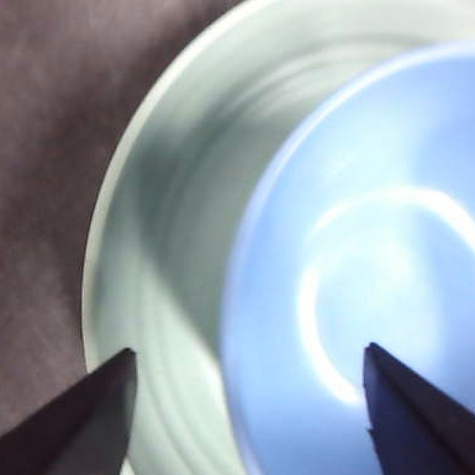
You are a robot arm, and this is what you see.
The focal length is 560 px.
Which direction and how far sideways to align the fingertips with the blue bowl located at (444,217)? 65 mm right
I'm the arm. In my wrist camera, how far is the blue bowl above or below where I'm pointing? 7 mm up
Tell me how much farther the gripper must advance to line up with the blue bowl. 76 mm
